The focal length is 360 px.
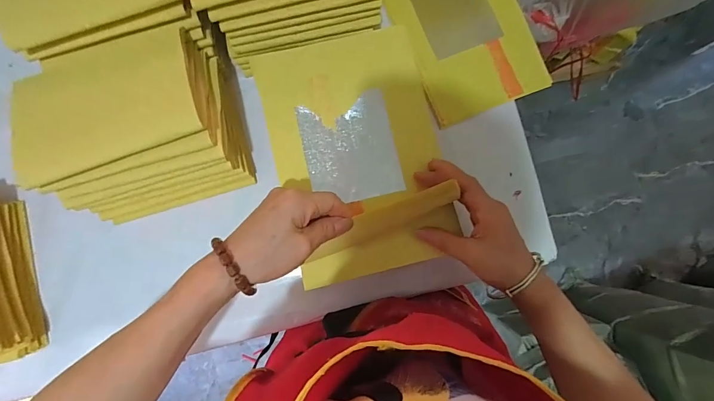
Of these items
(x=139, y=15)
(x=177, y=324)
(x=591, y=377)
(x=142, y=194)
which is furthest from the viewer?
(x=142, y=194)

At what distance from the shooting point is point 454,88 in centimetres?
42.6

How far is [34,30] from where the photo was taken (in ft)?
1.047

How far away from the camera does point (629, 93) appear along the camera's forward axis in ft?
4.669

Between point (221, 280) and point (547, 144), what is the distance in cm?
142.3

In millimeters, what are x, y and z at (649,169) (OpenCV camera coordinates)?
(1131, -119, 1402)

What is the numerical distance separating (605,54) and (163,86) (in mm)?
1465

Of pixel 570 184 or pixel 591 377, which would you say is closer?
pixel 591 377

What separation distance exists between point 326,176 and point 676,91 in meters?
1.722

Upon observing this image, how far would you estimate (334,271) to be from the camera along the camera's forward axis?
343 millimetres

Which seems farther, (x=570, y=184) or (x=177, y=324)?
(x=570, y=184)

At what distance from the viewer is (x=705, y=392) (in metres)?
0.723

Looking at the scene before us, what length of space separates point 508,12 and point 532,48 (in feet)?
0.173

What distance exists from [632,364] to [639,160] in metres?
0.871

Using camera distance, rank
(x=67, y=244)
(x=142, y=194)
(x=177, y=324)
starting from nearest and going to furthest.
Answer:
(x=177, y=324) < (x=142, y=194) < (x=67, y=244)

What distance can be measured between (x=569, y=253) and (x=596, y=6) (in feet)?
2.930

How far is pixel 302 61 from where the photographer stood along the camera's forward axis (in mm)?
356

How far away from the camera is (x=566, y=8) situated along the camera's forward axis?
549mm

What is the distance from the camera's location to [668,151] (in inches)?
55.19

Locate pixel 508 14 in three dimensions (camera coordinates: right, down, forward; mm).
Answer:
(183, -224, 438)

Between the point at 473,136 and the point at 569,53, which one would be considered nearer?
the point at 473,136

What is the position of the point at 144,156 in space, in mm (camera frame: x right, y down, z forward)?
(-186, -39, 319)

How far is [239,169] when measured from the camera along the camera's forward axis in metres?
0.380
